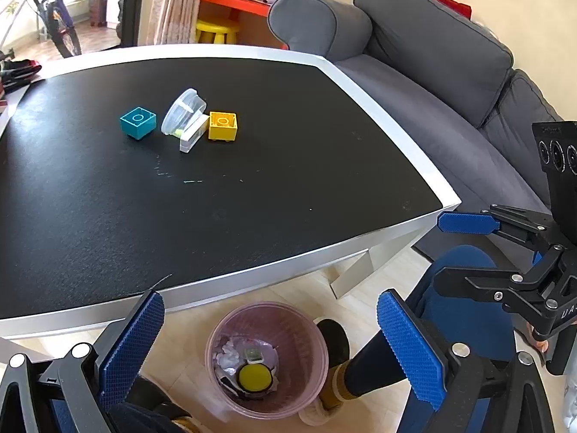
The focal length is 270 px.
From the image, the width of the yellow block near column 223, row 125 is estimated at 3 centimetres.
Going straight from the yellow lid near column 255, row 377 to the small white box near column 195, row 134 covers 51 centimetres.
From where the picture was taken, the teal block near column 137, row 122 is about 26 centimetres away.
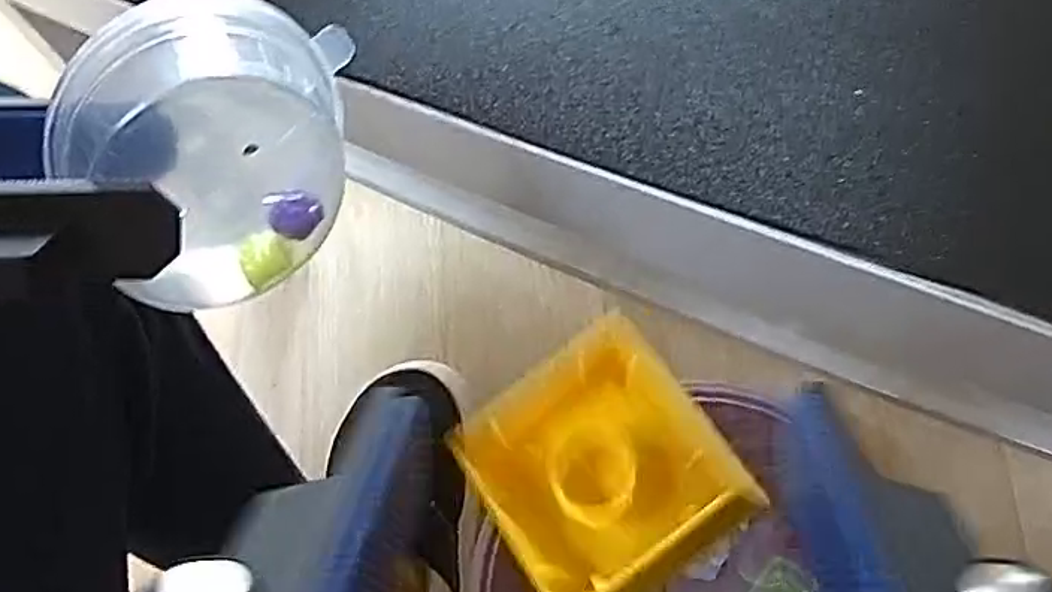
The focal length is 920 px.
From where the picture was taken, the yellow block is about 11 centimetres away.
